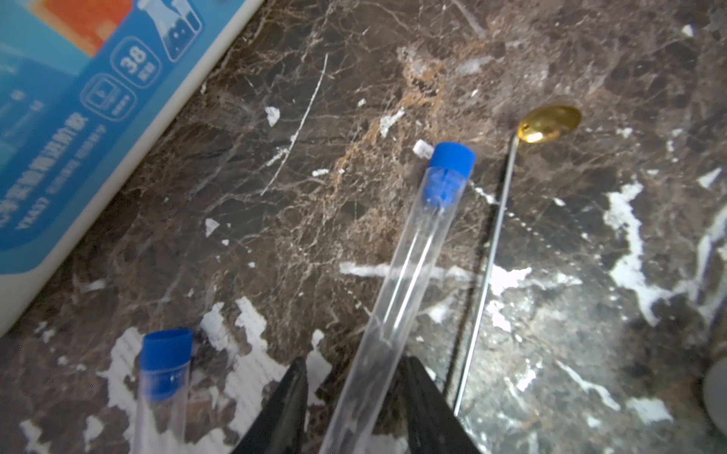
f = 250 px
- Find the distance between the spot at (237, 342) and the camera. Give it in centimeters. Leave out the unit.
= 10.2
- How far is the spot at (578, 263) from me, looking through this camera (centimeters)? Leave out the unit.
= 9.9
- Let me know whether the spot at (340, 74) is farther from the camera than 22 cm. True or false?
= false
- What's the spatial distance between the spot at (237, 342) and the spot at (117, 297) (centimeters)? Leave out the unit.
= 5.5
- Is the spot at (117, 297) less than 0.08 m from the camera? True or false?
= false
